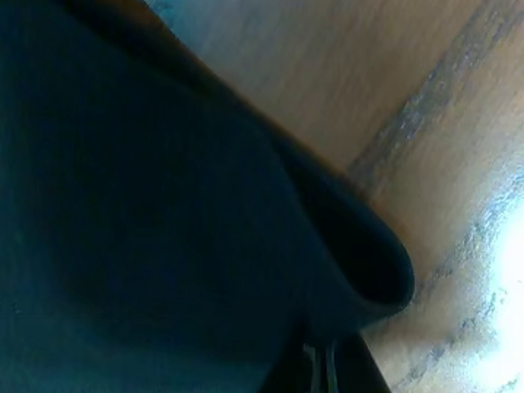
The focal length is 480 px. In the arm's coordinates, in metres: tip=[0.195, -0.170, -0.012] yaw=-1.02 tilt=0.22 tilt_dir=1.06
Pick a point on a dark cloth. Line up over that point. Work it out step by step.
Dark cloth: at (113, 238)
Where the gripper would land: (320, 350)
Gap right in the picture ≈ -0.041 m
Gap up in the picture ≈ 0.023 m
Picture right, in the arm's axes = (cos(yaw), sin(yaw)) = (cos(-1.02), sin(-1.02)) = (0.523, -0.852)
Picture up, in the arm's axes = (-sin(yaw), cos(yaw)) = (0.852, 0.523)
Move = gap right × picture right + gap up × picture up = -0.041 × (0.523, -0.852) + 0.023 × (0.852, 0.523) = (-0.002, 0.047) m
Goal = tip + move = (0.195, -0.170) + (-0.002, 0.047) = (0.193, -0.123) m
Distance to move = √((-0.002)² + 0.047²) = 0.047 m
Lined up to begin with (within 0.02 m)? 0.047 ≥ 0.02, so no
